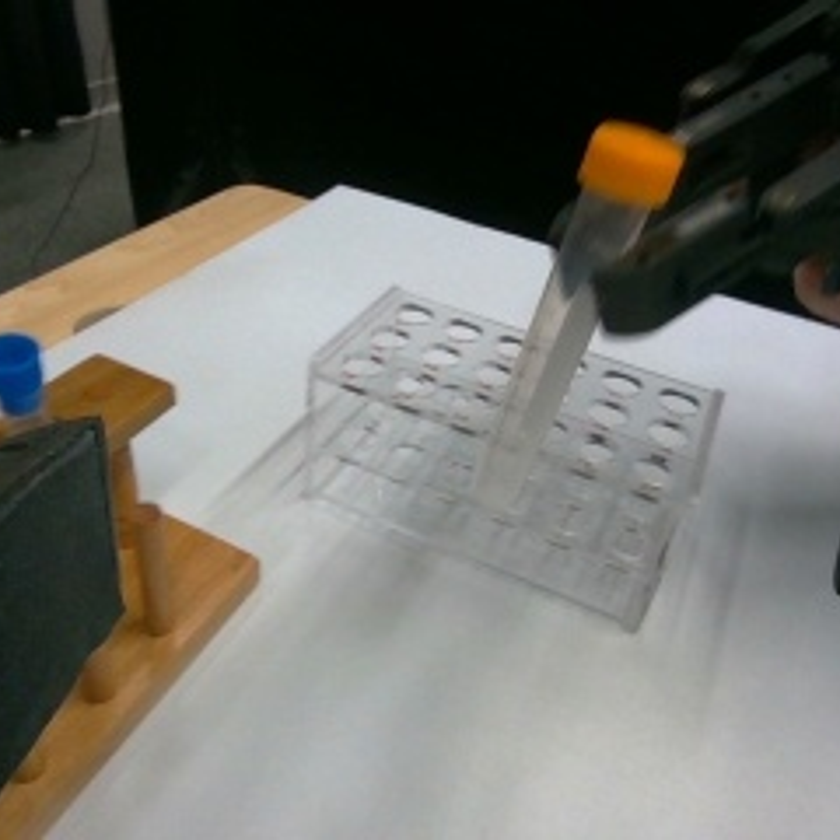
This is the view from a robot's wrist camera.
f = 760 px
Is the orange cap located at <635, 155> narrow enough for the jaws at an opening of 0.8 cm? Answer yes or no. No.
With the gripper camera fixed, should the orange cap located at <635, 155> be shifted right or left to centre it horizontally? left
